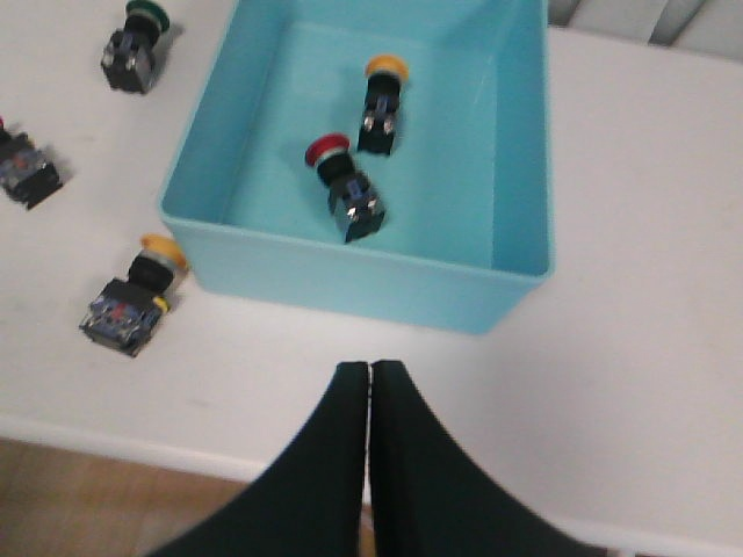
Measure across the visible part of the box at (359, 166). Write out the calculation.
Physical size ~ 24.3 cm
Opposite edges: (173, 166), (548, 166)
Size in pixels = 548 - 173 = 375 px
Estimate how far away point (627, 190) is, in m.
0.520
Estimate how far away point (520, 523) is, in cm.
6.3
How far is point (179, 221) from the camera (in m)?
0.333
